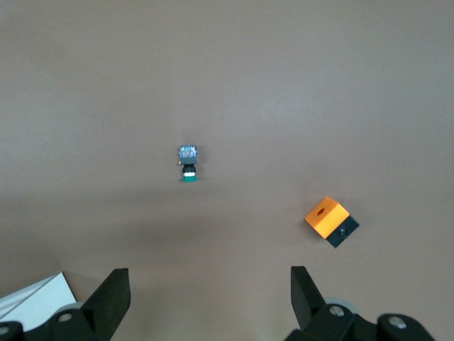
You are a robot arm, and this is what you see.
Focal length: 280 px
depth from camera for the orange block
Use a full sentence.
=> The estimated depth of the orange block from the camera is 557 mm.
Quick check: the orange block wider than 37 mm? Write 1 for yes and 0 for no.
=> 1
